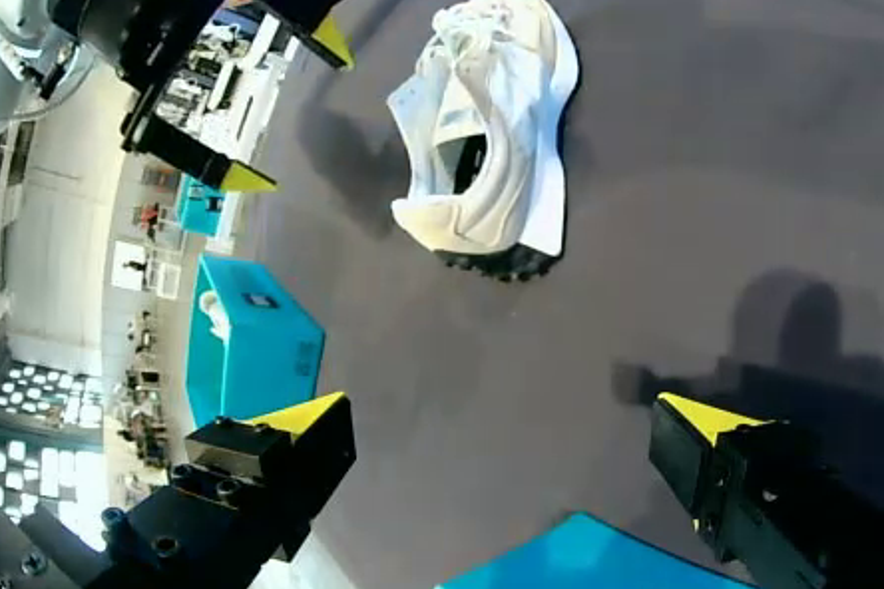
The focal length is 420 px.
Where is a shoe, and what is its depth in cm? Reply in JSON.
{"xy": [490, 136], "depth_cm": 27.8}
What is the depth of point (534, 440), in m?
0.300
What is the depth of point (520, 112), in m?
0.294
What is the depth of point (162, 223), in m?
5.634
